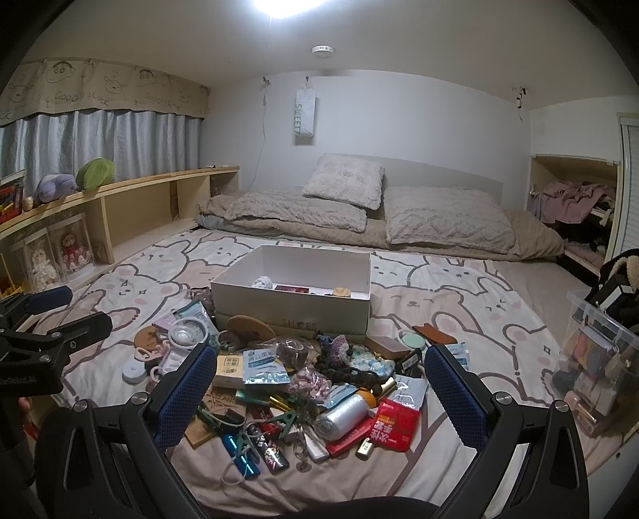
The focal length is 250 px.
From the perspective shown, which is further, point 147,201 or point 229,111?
point 229,111

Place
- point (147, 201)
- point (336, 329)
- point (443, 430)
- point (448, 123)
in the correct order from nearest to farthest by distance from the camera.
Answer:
point (443, 430) → point (336, 329) → point (147, 201) → point (448, 123)

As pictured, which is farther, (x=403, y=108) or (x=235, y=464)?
(x=403, y=108)

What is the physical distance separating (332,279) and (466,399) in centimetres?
61.1

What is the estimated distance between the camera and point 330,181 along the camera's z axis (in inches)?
46.36

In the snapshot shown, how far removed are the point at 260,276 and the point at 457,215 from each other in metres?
0.93

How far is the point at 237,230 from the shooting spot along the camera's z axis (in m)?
1.13

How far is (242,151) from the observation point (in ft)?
4.67

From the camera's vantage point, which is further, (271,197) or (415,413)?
(271,197)

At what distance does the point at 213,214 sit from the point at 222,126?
2.446 feet

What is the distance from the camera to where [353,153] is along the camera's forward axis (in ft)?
4.35

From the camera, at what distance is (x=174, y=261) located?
78.9cm

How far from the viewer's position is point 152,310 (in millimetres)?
517

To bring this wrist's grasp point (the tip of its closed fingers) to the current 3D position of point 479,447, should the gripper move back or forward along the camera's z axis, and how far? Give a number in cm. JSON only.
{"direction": "back", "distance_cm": 7.6}

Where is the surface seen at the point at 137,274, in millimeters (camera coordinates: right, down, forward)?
(-613, 0, 654)

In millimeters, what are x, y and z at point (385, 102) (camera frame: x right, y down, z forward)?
(375, -1011, 1151)

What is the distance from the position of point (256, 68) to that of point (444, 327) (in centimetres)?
162.7

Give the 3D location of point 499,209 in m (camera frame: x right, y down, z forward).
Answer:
(0.933, -0.344, 1.022)

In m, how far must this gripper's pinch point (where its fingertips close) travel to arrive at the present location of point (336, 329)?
0.31

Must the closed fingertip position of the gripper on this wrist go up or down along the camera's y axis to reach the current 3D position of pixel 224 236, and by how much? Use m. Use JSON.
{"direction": "up", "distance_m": 0.208}

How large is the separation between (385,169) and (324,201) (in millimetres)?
463

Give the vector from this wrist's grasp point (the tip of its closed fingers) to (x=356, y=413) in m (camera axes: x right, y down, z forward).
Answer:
(0.046, 0.150, 0.163)

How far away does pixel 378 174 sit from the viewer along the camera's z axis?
1.22 meters

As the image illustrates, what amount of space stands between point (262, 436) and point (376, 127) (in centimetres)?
149.7

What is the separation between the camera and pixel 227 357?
366 mm

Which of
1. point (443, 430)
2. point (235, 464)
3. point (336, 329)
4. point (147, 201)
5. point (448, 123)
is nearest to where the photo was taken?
point (235, 464)

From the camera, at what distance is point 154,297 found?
1.862 ft
